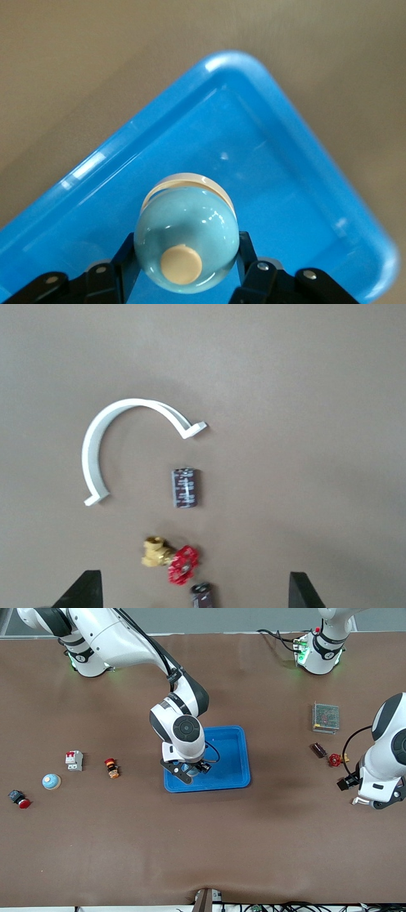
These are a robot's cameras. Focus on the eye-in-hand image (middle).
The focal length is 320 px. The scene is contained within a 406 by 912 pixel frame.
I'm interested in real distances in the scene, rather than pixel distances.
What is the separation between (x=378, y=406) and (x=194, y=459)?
220 mm

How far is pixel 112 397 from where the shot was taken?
434 millimetres

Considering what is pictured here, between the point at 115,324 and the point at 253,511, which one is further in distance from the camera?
the point at 115,324

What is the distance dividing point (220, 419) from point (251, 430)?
1.61 inches

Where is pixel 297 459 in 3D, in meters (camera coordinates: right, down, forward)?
(0.111, 0.004, 0.368)

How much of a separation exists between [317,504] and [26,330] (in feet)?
1.511

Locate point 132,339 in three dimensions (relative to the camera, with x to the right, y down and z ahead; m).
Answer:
(-0.089, -0.149, 0.415)

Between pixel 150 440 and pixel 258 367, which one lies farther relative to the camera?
pixel 150 440

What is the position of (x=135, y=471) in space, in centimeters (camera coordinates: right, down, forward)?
(-9.2, 2.2, 43.6)

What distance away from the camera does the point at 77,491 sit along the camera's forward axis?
0.469 meters

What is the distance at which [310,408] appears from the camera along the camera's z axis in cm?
35.8

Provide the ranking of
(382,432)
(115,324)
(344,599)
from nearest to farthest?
(382,432)
(344,599)
(115,324)

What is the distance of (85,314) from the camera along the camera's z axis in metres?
0.432

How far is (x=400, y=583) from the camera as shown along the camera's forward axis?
34.7 centimetres

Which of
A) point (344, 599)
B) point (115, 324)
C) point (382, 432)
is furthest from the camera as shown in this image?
point (115, 324)

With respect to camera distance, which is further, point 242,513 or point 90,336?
point 90,336

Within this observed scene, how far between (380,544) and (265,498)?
5.54 inches

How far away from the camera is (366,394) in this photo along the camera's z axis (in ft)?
1.110

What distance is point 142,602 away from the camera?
0.457m

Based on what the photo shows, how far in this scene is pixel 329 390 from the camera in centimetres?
35.0

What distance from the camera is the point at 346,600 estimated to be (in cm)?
36.8

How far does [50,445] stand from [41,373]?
10.3 centimetres

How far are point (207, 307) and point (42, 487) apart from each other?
1.155ft
